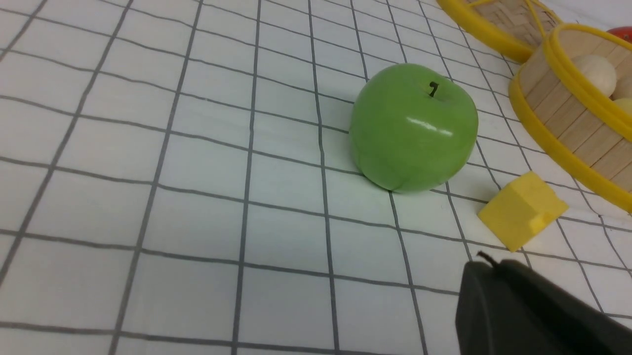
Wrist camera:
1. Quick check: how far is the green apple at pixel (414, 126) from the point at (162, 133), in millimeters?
approx. 136 millimeters
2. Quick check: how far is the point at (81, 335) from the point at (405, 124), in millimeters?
approx. 177 millimeters
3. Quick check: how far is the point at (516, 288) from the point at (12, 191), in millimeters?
approx. 194 millimeters
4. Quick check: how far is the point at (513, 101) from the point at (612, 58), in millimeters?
approx. 163 millimeters
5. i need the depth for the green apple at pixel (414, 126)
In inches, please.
approx. 9.5 inches
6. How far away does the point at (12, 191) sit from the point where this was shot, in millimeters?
approx. 187 millimeters
